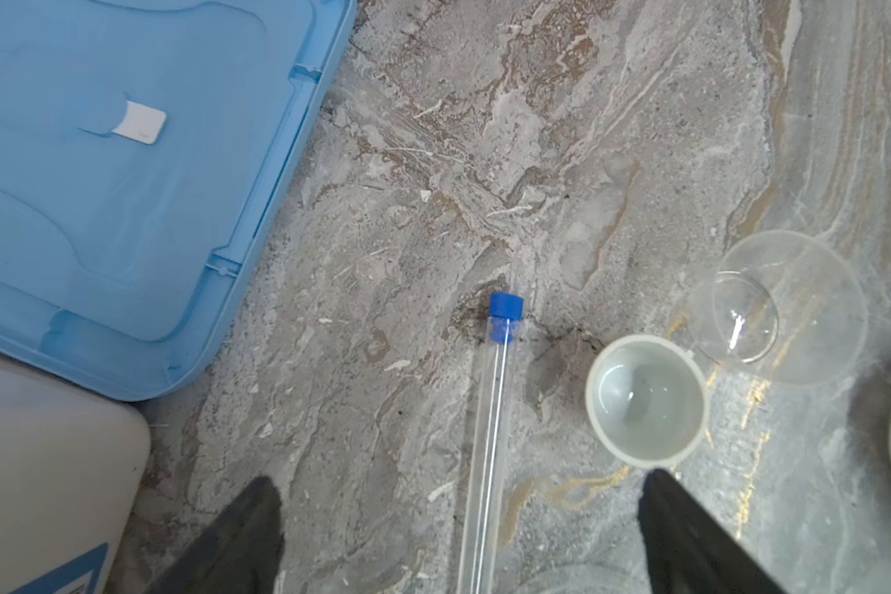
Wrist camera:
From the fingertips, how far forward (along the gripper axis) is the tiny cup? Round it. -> 10 centimetres
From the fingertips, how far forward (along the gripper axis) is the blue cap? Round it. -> 11 centimetres
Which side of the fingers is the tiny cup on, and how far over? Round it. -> 8 centimetres to the right
